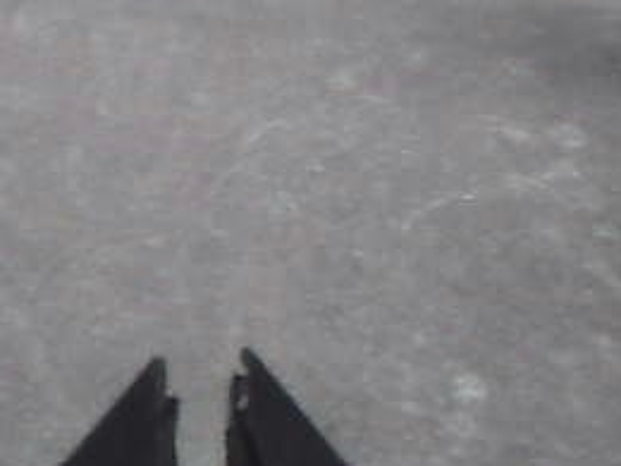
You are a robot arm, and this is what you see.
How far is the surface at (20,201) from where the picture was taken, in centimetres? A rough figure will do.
32

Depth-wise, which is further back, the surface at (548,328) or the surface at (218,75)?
surface at (218,75)

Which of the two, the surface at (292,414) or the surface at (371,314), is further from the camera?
surface at (371,314)

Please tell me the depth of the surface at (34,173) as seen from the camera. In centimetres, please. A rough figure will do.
33

